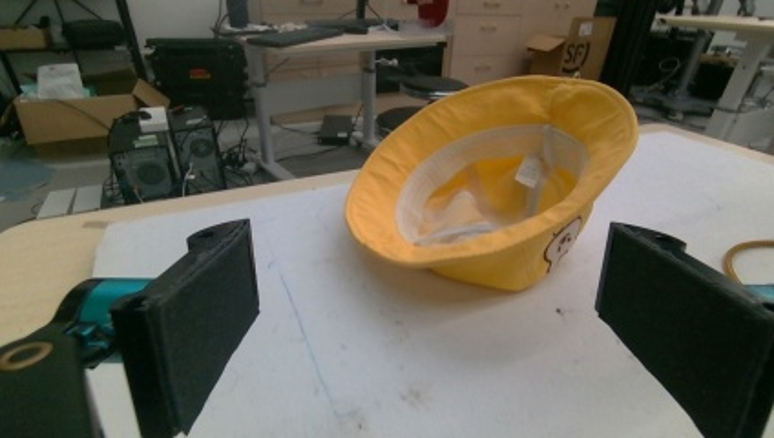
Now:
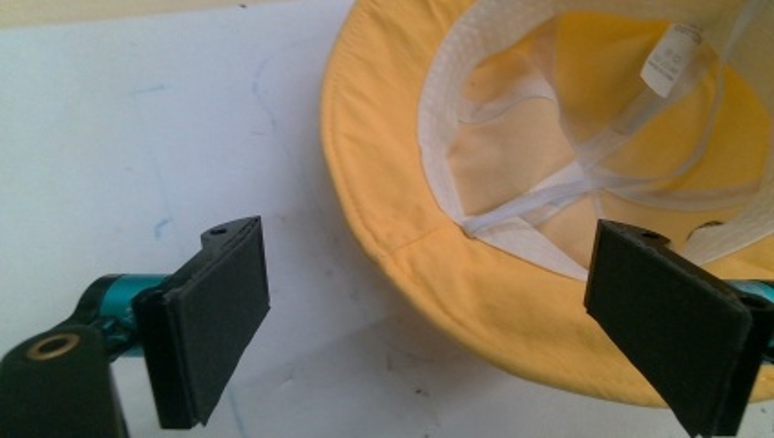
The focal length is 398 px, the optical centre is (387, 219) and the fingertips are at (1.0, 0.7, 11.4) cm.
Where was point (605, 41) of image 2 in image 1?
[498, 170]
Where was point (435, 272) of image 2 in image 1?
[394, 249]
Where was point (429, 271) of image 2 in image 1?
[391, 249]
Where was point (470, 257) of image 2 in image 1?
[414, 247]
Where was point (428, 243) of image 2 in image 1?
[393, 244]
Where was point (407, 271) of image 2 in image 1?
[380, 249]
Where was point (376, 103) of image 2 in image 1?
[373, 204]
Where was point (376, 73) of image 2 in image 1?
[373, 194]
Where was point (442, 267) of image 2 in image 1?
[398, 248]
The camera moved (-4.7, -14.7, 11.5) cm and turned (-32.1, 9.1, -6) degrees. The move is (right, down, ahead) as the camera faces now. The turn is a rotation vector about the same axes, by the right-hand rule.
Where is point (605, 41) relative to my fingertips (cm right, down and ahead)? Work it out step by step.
Match in image 1: (498, 170)
Lens distortion: small
With the camera's turn undone = (498, 170) rotated by (32.1, -9.1, 6) degrees = (470, -84)
Disparity in x = 470 - 605 = -135 px
Pixels from centre = 470 - 387 = 83 px
Depth = (focal length * move right - pixels from centre * move ahead) / disparity = (398 * (-4.7) - 83 * 11.5) / (-135) = (-1870.6 - 954.5) / (-135) = -2825.1 / (-135) = 20.9 cm
Right of the camera ~ 11.6 cm
Down from the camera ~ -9.5 cm
From the fingertips = (right, down, depth) - fingertips = (11.6, -9.5, 20.9) - (1.0, 0.7, 11.4) = (10.6, -10.2, 9.5) cm
Would closing now pinch that exact spot? no
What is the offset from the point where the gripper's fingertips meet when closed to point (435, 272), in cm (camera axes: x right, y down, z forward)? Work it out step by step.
Match in image 1: (394, 249)
Lens distortion: small
With the camera's turn undone = (394, 249) rotated by (32.1, -9.1, 6) degrees = (335, 5)
Disparity in y = 5 - 272 = -267 px
Pixels from centre = 5 - 219 = -214 px
Depth = (focal length * move down - pixels from centre * move ahead) / disparity = (398 * (-14.7) - (-214) * 11.5) / (-267) = (-5850.6 - (-2461)) / (-267) = -3389.6 / (-267) = 12.7 cm
Right of the camera = (x - centre x) * depth / focal length = (435 - 387) * 12.7 / 398 = 1.5 cm
Down from the camera = (y - centre y) * depth / focal length = (272 - 219) * 12.7 / 398 = 1.7 cm
From the fingertips = (right, down, depth) - fingertips = (1.5, 1.7, 12.7) - (1.0, 0.7, 11.4) = (0.5, 1.0, 1.3) cm
Would closing now pinch that exact spot? maybe
